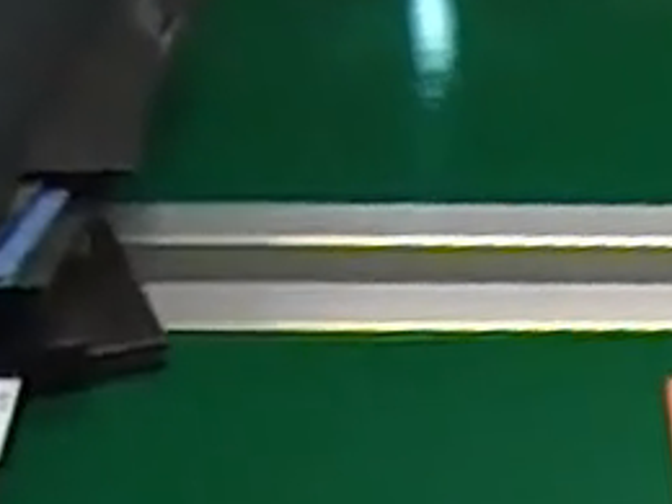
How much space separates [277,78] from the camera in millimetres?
1163

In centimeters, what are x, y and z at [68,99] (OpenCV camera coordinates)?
(-11.7, -6.7, 79.3)

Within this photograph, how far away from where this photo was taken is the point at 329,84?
119.2 centimetres

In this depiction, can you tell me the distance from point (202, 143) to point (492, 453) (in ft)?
1.315

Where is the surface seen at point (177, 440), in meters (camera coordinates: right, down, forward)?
(-0.065, 0.079, 0.730)

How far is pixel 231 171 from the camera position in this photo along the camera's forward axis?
1.137 metres

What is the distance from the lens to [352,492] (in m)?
0.763

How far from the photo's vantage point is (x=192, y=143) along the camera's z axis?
3.651 ft

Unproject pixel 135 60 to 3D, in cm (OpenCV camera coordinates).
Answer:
(-9.2, -8.9, 83.5)

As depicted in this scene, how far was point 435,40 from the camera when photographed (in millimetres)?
1220

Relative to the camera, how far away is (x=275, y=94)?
3.813 feet

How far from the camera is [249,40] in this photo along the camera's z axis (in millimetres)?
1147

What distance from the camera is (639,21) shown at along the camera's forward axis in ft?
4.078
